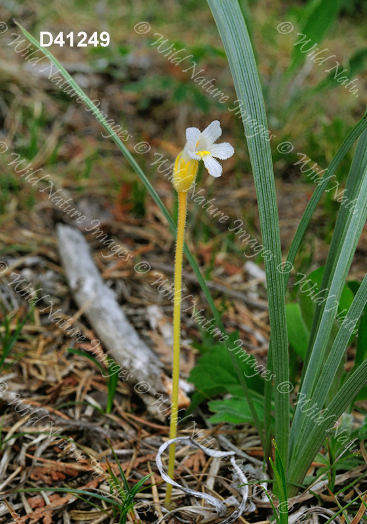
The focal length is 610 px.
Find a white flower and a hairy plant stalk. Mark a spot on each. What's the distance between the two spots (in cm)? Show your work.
White flower: pixel (208, 147), depth ≈ 15.2 cm
Hairy plant stalk: pixel (175, 330), depth ≈ 16.3 cm
Difference across the image ≈ 4.8 cm
Depth difference = 16.3 − 15.2 = 1.1 cm
Total distance = √(difference across the image² + depth difference²) = √(4.8² + 1.1²) = 4.9 cm
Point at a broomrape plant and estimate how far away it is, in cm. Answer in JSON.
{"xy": [181, 185], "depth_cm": 15.4}
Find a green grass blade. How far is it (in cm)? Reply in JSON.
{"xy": [160, 205], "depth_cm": 16.8}
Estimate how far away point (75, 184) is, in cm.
32.3
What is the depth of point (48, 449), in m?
0.197
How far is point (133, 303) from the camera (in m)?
0.259
